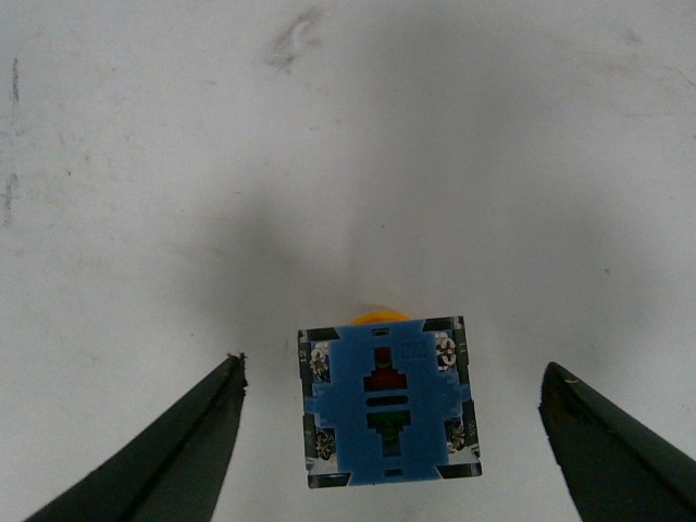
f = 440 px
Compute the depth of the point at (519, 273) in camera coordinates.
It's roughly 16.0 centimetres from the lens.
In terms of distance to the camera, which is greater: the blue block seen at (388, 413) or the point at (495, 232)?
The point at (495, 232) is further.
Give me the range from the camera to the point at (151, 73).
Its depth is about 18.0 centimetres.
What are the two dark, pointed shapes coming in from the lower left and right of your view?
Your gripper's fingers
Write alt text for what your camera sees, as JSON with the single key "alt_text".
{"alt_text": "A square blue piece with black and white corners sits on a scuffed white surface between two dark gripper fingers."}
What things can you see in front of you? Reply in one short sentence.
I see a blue square piece with a bit of something orange behind it, on a scuffed white surface, and two dark gripper fingers.
